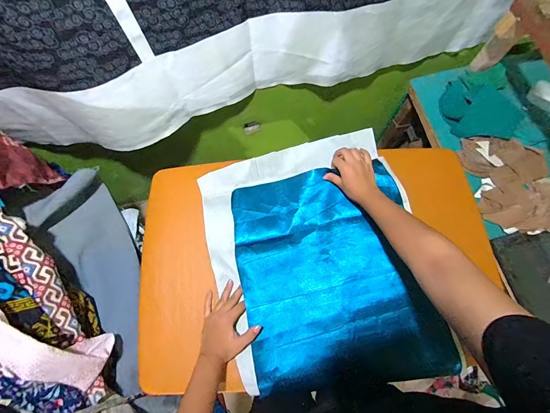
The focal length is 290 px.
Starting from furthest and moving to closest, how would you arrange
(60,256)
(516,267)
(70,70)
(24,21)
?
(516,267) > (60,256) > (70,70) > (24,21)

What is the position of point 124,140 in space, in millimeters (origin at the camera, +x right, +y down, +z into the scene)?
(-401, -177, 776)

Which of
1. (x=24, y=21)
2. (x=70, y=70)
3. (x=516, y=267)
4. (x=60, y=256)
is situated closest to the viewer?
(x=24, y=21)

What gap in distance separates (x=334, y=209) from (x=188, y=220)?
337 millimetres

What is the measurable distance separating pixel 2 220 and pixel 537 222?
115.2 cm

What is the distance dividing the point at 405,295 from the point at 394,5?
2.126ft

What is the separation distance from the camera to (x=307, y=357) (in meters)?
0.556

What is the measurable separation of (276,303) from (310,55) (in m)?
0.621

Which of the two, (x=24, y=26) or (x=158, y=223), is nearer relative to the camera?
(x=24, y=26)

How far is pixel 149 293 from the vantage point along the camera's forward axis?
596mm

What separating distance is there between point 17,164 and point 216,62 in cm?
50.0

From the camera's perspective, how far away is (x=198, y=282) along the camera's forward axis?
64.2 cm

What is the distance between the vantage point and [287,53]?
75.2 centimetres

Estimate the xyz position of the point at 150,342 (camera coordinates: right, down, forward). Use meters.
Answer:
(-0.244, 0.266, 0.570)

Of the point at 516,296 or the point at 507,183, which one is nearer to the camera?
the point at 516,296

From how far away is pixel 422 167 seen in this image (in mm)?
749

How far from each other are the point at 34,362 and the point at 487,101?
3.842ft

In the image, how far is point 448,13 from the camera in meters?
0.743

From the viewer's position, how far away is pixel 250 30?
0.676 meters

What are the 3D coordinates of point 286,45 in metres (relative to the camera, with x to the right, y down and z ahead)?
(0.028, -0.404, 0.729)

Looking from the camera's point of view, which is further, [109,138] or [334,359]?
[109,138]

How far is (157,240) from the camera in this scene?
64.7 centimetres

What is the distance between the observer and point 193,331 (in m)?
0.609
